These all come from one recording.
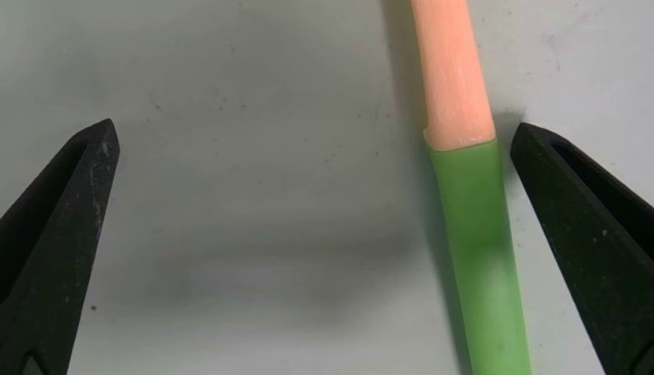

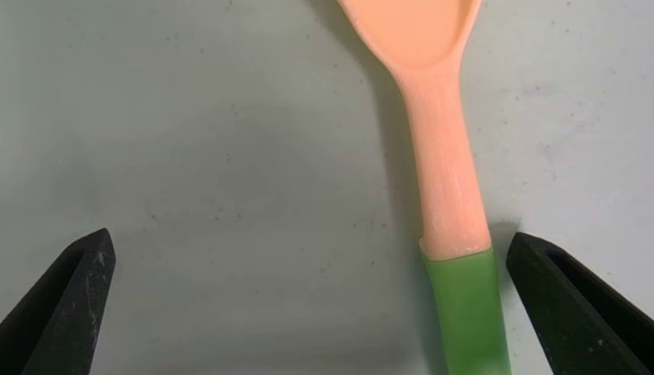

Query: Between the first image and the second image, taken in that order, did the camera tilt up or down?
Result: up
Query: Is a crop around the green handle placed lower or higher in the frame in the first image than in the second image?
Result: higher
